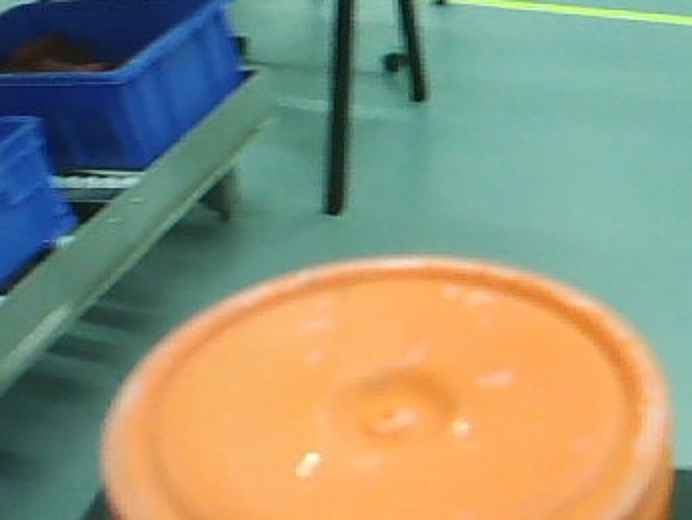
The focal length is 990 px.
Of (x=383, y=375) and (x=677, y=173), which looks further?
(x=677, y=173)

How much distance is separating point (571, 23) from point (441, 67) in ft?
1.421

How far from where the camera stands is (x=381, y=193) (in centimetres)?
208.6

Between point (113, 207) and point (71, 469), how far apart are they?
0.406 m

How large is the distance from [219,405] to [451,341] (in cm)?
2.1

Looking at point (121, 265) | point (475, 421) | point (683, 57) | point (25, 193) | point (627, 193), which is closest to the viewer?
point (475, 421)

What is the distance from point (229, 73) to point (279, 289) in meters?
1.706

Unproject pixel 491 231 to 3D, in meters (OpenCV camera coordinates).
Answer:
(0.286, -0.057, 1.938)

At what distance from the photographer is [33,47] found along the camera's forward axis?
5.973 ft

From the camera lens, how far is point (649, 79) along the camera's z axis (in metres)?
2.397

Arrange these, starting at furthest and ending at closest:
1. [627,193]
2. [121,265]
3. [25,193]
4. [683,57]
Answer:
[683,57]
[627,193]
[121,265]
[25,193]

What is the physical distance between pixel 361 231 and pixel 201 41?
1.688 ft

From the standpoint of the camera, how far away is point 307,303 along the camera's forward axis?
95mm

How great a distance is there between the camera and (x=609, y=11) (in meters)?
2.757

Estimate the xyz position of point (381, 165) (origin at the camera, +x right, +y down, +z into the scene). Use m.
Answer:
(0.078, -0.210, 2.185)

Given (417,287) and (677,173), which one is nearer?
(417,287)

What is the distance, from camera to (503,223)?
6.407 ft

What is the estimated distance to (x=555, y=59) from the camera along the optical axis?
2536 mm

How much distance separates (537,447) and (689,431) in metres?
1.488

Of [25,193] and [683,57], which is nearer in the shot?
[25,193]

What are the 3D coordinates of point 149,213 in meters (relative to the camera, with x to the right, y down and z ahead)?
(-0.310, -0.074, 1.590)

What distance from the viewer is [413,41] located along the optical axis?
243.0cm

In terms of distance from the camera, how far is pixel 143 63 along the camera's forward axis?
5.025ft
